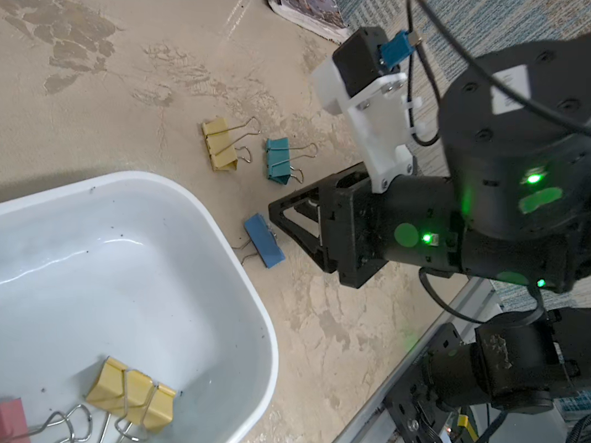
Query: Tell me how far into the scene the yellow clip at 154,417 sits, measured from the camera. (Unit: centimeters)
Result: Roughly 23.0 centimeters
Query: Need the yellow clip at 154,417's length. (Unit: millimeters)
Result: Roughly 51 millimeters
